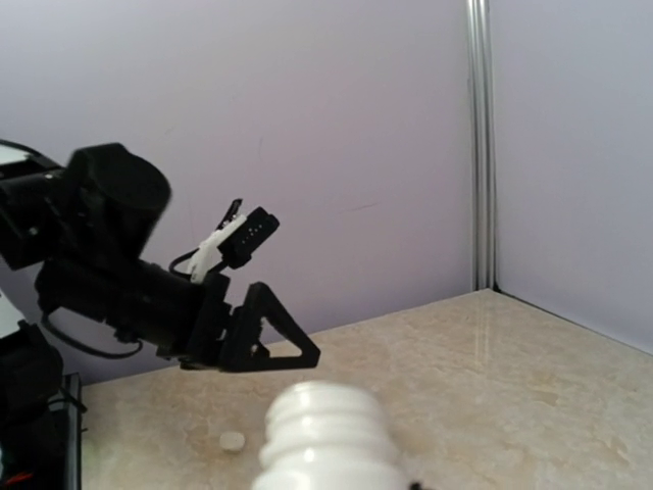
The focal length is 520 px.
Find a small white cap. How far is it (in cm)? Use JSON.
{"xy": [232, 441], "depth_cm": 53.9}
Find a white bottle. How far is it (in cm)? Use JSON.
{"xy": [330, 443], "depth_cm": 8.3}
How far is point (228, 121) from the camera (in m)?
0.736
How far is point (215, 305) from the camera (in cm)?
36.4
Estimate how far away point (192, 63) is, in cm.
69.7
